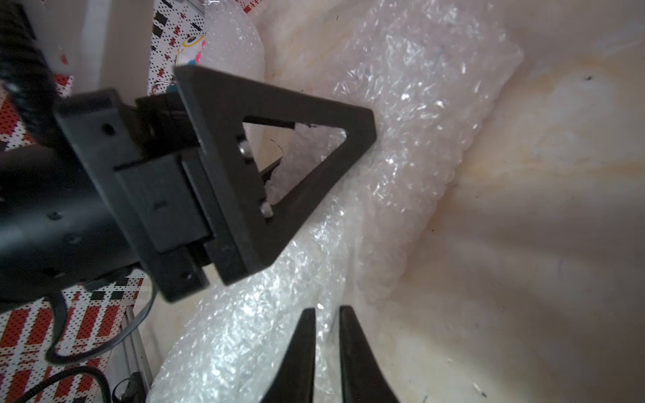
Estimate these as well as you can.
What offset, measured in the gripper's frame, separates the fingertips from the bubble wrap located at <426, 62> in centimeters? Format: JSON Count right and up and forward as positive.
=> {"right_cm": 4.7, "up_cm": 9.4, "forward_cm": 6.0}
